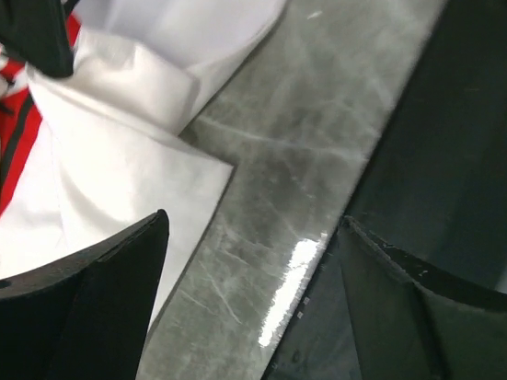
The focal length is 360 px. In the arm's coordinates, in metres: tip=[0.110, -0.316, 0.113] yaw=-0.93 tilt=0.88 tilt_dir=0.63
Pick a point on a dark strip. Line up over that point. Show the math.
Dark strip: pixel (13, 143)
Going straight down, the gripper lands at: (257, 206)
Gap right in the picture ~ -0.168 m
Gap up in the picture ~ 0.041 m
Picture right, in the arm's axes = (cos(yaw), sin(yaw)) = (cos(-0.93), sin(-0.93)) = (0.598, -0.802)
Picture up, in the arm's axes = (-sin(yaw), cos(yaw)) = (0.802, 0.598)
Move = gap right * picture right + gap up * picture up = -0.168 * (0.598, -0.802) + 0.041 * (0.802, 0.598) = (-0.068, 0.159) m
New position = tip + move = (0.110, -0.316) + (-0.068, 0.159) = (0.042, -0.157) m
Distance to move = sqrt((-0.068)**2 + 0.159**2) = 0.173 m
Lined up before moving (within 0.02 m)? 0.173 >= 0.02, so no
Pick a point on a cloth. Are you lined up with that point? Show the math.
Cloth: pixel (170, 26)
Going straight down, the gripper lands at: (257, 206)
Gap right in the picture ~ -0.059 m
Gap up in the picture ~ 0.120 m
Picture right, in the arm's axes = (cos(yaw), sin(yaw)) = (cos(-0.93), sin(-0.93)) = (0.598, -0.802)
Picture up, in the arm's axes = (-sin(yaw), cos(yaw)) = (0.802, 0.598)
Move = gap right * picture right + gap up * picture up = -0.059 * (0.598, -0.802) + 0.120 * (0.802, 0.598) = (0.061, 0.119) m
New position = tip + move = (0.110, -0.316) + (0.061, 0.119) = (0.171, -0.197) m
Distance to move = sqrt(0.061**2 + 0.119**2) = 0.134 m
Lined up (within 0.02 m)? 0.134 >= 0.02, so no
